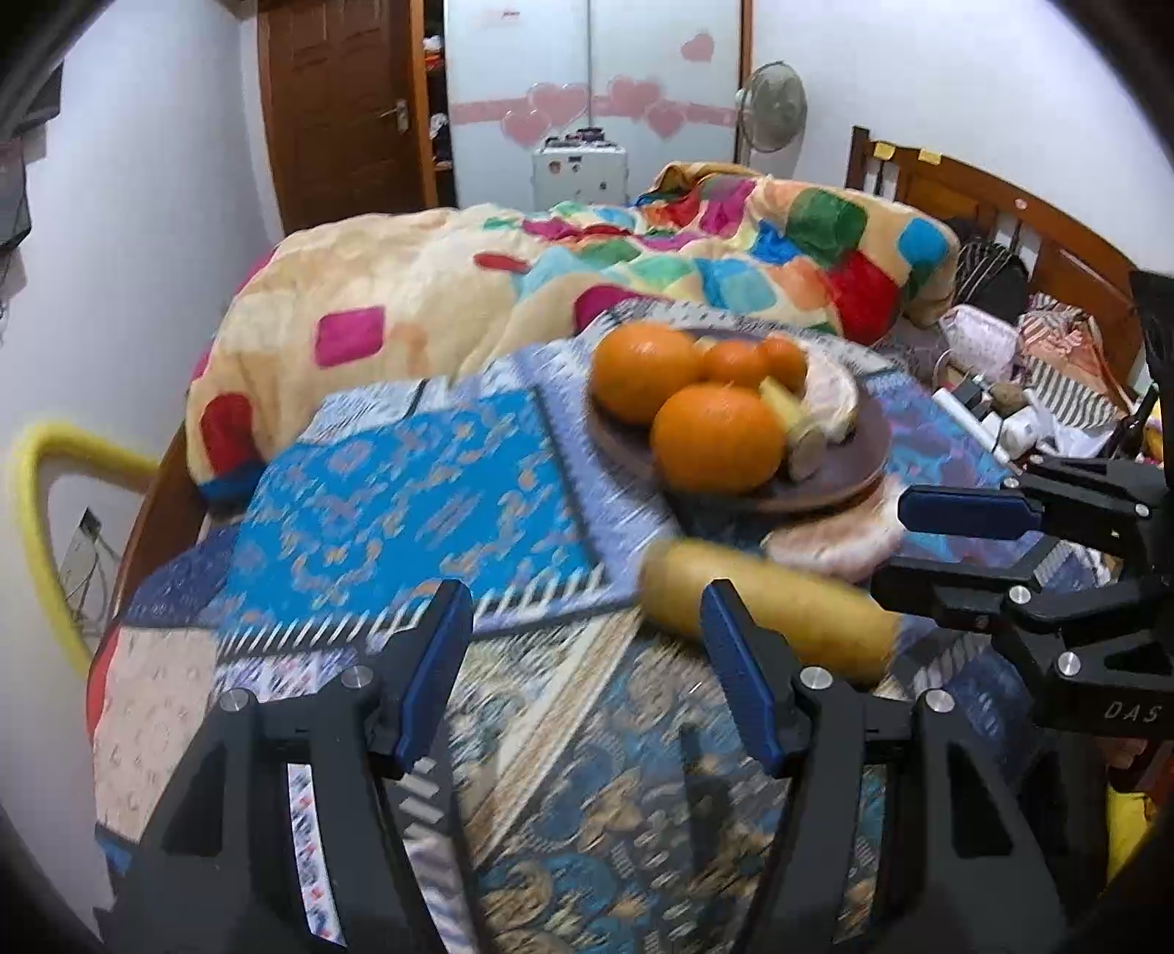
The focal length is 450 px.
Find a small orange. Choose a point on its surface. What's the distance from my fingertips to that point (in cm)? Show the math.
Where the fingertips would meet: at (587, 591), depth ~ 13.1 cm
Small orange: at (715, 439), depth ~ 18.5 cm
Ahead = object depth - fingertip depth = 18.5 - 13.1 = 5.4 cm
Right of the fingertips ~ 5.4 cm
Down from the fingertips ~ -4.9 cm
Total distance = sqrt(ahead**2 + right**2 + down**2) = sqrt(5.4**2 + 5.4**2 + (-4.9)**2) = 9.1 cm
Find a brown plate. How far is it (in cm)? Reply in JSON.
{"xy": [853, 465], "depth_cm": 22.2}
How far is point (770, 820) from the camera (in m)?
0.112
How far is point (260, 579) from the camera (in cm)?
19.6
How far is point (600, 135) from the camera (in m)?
1.434
